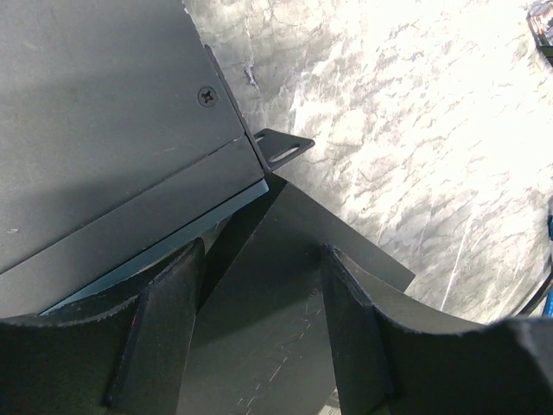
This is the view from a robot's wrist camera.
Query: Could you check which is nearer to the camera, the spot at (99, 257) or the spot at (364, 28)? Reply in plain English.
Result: I'd say the spot at (99, 257).
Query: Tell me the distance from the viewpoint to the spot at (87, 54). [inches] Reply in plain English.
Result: Roughly 3.2 in from the viewpoint.
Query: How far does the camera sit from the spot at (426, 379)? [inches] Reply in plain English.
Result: Its depth is about 2.1 in.
